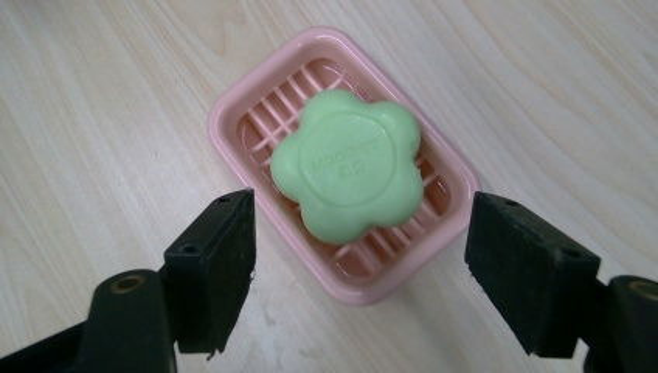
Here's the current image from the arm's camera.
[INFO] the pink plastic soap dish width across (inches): 3.3
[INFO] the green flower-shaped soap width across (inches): 2.3
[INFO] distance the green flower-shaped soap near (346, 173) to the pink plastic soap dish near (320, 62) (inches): 2.8
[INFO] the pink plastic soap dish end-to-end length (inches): 4.7
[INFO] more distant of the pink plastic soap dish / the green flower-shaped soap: pink plastic soap dish
